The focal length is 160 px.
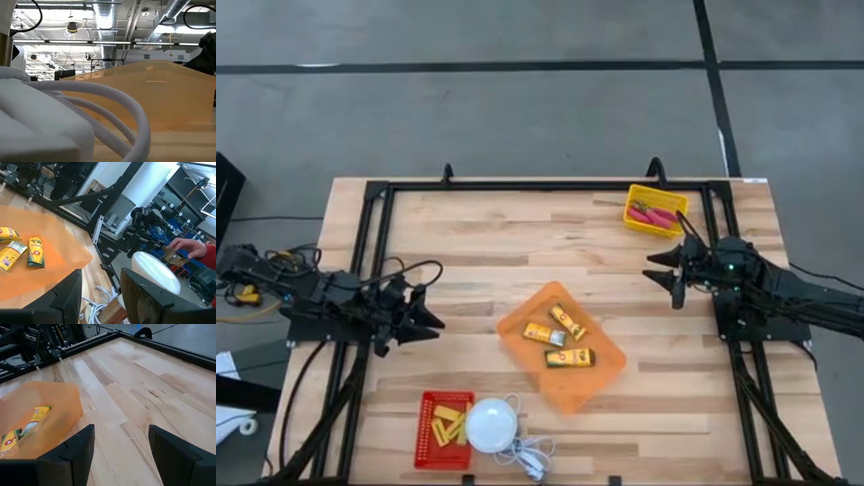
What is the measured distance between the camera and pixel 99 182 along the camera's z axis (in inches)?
141.96

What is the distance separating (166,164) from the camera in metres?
3.96

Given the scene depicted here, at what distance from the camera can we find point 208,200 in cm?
475.6

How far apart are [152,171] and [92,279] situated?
4095 mm

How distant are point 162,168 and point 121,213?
5.644 ft

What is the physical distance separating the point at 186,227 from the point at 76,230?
468.9 centimetres

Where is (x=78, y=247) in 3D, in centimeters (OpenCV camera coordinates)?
(-7.8, 1.2, 42.3)

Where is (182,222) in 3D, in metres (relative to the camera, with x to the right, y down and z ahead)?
(2.047, -0.552, 4.787)

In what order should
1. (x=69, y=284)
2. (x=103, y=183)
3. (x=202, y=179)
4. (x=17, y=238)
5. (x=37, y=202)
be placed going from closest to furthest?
(x=69, y=284)
(x=17, y=238)
(x=37, y=202)
(x=103, y=183)
(x=202, y=179)

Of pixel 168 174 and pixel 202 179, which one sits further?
pixel 202 179

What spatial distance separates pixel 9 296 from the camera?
0.24 metres

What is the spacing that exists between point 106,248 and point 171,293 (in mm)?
825

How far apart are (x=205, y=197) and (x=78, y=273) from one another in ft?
18.08

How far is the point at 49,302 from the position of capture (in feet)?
0.19

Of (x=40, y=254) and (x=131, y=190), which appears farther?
(x=131, y=190)

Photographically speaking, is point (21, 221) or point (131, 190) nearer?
point (21, 221)

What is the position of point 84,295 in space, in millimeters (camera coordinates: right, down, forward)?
(-56, 123, 376)

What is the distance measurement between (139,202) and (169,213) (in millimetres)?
1128

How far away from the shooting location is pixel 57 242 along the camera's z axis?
456 millimetres

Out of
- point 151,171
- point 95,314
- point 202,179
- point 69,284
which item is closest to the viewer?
point 69,284

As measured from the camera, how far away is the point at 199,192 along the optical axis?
474.6 centimetres

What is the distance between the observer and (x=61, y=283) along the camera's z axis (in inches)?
3.03

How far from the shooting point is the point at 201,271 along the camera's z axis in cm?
433.8
